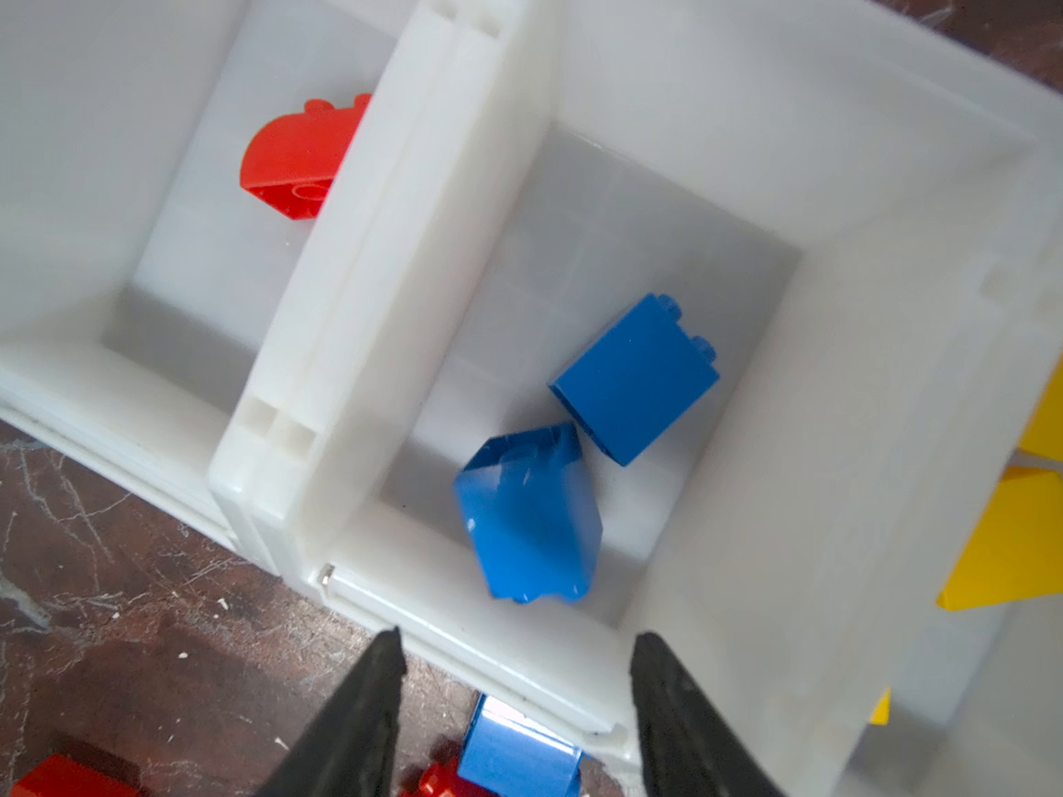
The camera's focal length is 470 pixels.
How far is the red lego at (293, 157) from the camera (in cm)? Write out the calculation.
True size ~ 3.5 cm
Endpoints: (271, 206), (319, 100)
Apparent size = sqrt((319 - 271)**2 + (206 - 100)**2) = 116 px
Distance from the camera = focal length * true size / apparent size = 470 * 3.5 / 116 = 14.2 cm
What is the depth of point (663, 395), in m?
0.136
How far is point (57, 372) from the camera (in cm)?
14.6
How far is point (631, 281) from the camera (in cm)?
16.7
